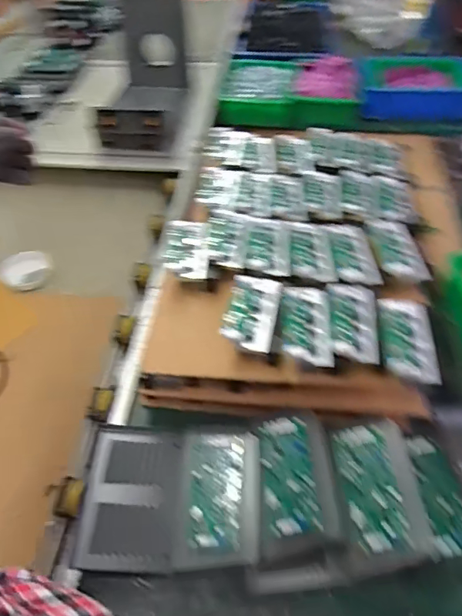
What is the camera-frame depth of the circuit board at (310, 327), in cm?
62.6
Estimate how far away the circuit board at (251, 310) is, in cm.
64.6
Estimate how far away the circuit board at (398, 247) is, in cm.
72.9
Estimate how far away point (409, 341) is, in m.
0.600
